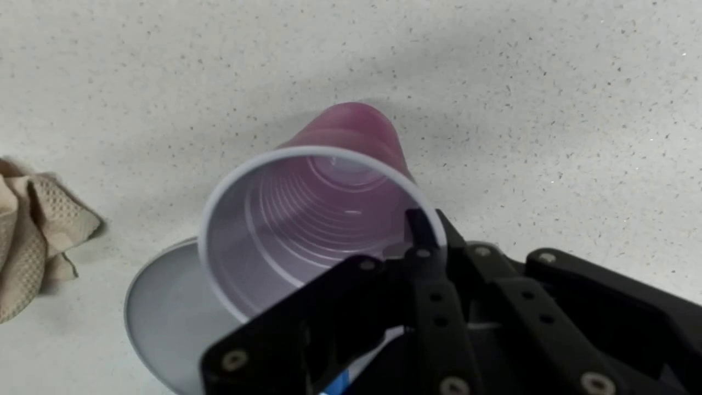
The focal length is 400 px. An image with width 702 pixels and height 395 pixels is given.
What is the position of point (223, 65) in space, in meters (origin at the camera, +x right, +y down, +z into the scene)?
(-0.090, -0.087, 0.275)

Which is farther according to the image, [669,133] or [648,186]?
[648,186]

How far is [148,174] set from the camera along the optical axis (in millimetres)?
324

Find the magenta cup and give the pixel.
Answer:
[351,125]

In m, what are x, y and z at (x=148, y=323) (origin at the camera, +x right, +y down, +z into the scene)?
(-0.206, 0.131, 0.400)

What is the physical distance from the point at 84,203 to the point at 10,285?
0.312ft

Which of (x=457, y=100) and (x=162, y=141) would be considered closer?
(x=457, y=100)

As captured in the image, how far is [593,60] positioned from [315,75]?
179mm

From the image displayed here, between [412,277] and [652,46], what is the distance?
243 mm

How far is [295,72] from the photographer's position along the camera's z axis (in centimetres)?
27.3

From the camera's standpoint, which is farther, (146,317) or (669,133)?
(146,317)

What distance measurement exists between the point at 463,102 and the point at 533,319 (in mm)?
209

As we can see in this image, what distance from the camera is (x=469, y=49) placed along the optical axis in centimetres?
25.6

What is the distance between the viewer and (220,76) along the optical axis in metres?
0.28

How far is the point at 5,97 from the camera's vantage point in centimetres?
30.1

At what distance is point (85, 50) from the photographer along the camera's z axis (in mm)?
278

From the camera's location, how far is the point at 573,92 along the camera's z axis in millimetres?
263

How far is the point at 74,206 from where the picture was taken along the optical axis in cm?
33.3
